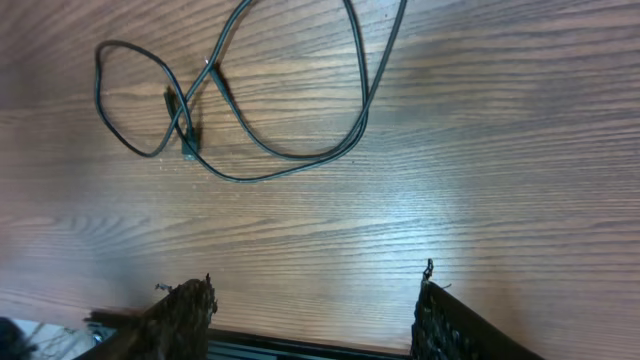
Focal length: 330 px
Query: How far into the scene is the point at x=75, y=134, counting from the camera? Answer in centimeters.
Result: 39.0 cm
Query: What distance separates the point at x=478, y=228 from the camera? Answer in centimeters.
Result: 29.4 cm
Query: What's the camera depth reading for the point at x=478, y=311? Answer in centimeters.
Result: 33.6 cm
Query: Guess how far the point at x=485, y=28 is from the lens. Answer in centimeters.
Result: 22.4 cm
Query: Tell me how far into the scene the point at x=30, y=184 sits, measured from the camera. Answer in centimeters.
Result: 46.3 cm
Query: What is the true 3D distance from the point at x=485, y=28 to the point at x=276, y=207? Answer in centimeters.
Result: 24.6 cm
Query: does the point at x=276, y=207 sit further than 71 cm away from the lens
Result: No
